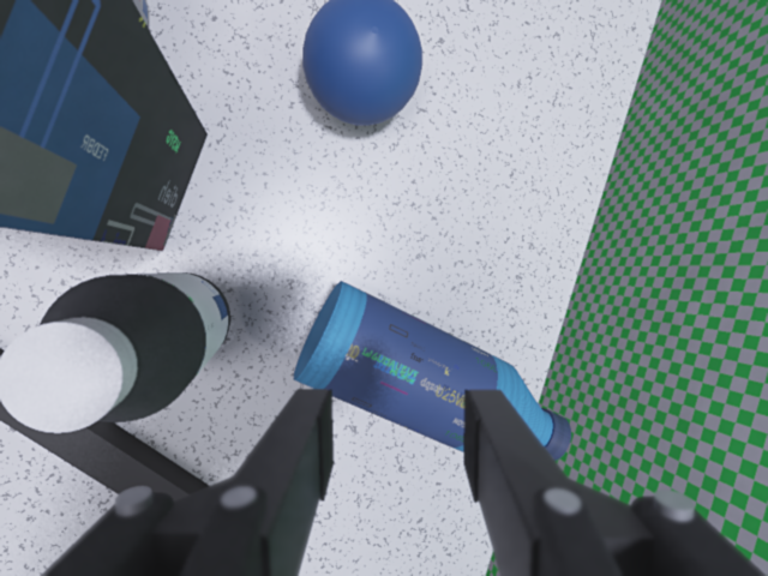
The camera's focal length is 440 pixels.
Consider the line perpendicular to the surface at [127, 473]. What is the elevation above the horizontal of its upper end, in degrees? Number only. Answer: 90
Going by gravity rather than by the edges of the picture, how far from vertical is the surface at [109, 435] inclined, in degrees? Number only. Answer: 1
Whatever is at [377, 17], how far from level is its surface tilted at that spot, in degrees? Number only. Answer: 12
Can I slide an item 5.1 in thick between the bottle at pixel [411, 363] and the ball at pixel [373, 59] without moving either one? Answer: No
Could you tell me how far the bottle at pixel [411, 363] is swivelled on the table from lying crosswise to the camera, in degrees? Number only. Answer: 27
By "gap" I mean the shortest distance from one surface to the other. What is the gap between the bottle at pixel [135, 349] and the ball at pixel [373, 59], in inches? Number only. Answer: 4.6
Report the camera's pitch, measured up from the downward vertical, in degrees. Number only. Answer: 13
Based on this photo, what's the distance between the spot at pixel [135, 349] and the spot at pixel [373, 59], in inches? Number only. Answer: 6.7
